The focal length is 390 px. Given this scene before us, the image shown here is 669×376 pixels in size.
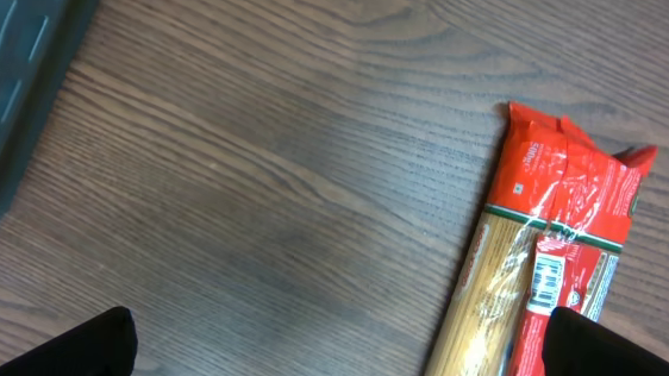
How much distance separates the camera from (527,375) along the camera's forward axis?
214 mm

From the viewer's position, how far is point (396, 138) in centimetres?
25.1

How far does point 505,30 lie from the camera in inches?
9.78

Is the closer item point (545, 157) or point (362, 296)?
point (545, 157)

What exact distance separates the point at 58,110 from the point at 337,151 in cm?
18.5

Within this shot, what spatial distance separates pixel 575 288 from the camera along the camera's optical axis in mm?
211

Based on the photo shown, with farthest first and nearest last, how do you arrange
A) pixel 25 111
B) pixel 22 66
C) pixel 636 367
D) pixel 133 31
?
pixel 133 31 > pixel 25 111 > pixel 22 66 > pixel 636 367

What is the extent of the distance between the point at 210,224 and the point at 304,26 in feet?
0.466

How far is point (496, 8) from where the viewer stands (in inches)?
9.76

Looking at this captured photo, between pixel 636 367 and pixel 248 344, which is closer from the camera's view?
pixel 636 367

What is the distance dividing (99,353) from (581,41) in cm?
29.8

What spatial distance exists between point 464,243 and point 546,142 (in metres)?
0.079

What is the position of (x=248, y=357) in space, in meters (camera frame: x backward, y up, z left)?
(-0.256, -0.114, 0.058)

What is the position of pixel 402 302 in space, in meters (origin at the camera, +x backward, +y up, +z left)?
(-0.254, -0.076, -0.045)

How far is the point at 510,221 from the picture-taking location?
0.222 meters

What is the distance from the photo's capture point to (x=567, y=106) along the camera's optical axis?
0.249 m

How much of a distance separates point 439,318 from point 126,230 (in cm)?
21.5

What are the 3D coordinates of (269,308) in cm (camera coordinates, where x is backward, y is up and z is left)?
(-25.5, -8.0, 4.3)

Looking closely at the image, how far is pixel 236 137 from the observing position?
0.825 ft

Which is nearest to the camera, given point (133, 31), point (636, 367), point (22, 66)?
point (636, 367)

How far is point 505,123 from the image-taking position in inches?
9.85

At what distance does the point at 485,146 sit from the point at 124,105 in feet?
0.776
